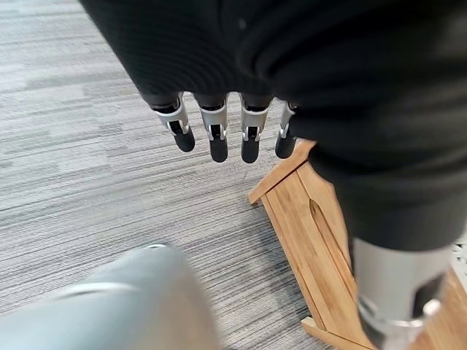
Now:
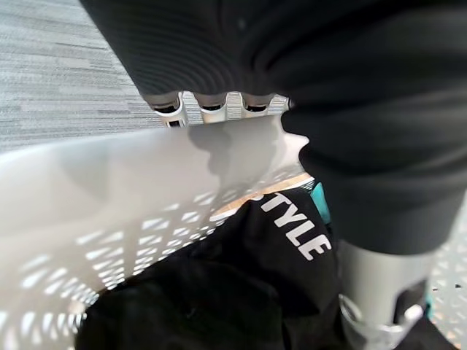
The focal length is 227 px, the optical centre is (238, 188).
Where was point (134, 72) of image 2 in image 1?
on the gripper
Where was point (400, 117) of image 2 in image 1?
on the gripper
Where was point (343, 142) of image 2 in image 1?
on the gripper
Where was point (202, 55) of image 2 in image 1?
on the gripper
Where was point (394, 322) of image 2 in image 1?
on the gripper
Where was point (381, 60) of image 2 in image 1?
on the gripper
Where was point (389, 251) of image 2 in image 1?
on the gripper
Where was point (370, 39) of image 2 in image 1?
on the gripper
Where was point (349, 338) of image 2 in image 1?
on the gripper
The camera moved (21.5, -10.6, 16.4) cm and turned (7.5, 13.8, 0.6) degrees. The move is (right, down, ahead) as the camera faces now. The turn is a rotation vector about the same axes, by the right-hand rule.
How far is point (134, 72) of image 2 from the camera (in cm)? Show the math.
Same point in image 1: it moves with the camera, so can't triangulate
Depth by eye ≈ 8.2 cm
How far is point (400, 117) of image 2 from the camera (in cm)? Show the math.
Same point in image 1: it moves with the camera, so can't triangulate
Depth by eye ≈ 4.9 cm
